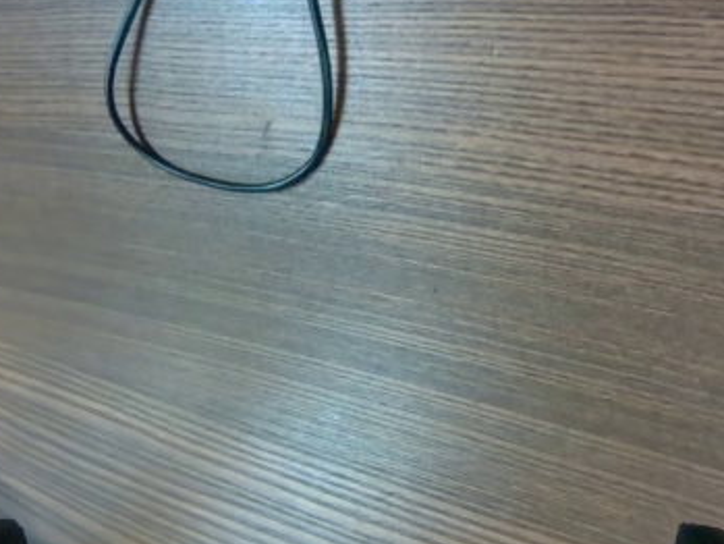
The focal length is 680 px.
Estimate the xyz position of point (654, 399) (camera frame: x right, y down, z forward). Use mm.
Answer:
(96, 42, 219)

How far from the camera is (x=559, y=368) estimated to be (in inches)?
9.08

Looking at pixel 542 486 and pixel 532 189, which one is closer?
pixel 532 189

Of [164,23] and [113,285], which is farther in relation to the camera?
[113,285]

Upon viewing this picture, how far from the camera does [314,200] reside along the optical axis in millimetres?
258

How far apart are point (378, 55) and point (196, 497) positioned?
0.225 m

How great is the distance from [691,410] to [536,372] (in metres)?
0.051

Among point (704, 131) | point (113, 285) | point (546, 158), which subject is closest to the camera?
point (704, 131)

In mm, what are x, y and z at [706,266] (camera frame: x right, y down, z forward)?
(104, -2, 203)

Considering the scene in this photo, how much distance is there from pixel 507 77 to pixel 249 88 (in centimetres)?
9.8

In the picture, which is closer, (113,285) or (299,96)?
(299,96)

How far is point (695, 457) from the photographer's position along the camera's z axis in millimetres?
217

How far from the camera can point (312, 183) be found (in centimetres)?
25.7

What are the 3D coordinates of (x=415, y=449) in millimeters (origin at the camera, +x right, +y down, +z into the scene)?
(21, 70, 263)

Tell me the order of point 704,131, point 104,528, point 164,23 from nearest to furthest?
1. point 704,131
2. point 164,23
3. point 104,528

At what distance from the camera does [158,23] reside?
271 millimetres

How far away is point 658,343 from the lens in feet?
0.703

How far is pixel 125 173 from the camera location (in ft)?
0.975

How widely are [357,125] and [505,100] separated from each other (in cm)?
5.3

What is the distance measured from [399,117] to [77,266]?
18.1cm

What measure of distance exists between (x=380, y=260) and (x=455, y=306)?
0.107 ft

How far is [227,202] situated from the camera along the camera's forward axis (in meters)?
0.277

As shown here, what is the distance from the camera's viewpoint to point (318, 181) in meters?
0.256
